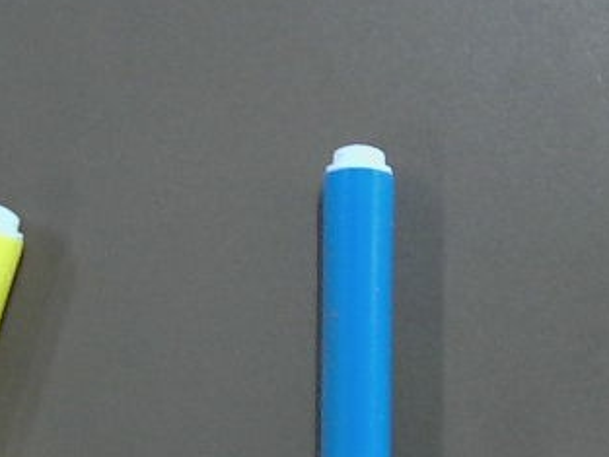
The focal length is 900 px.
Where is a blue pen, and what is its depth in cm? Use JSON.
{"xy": [358, 205], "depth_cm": 19.9}
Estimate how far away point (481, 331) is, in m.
0.208
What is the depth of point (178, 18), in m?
0.219
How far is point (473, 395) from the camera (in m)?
0.207
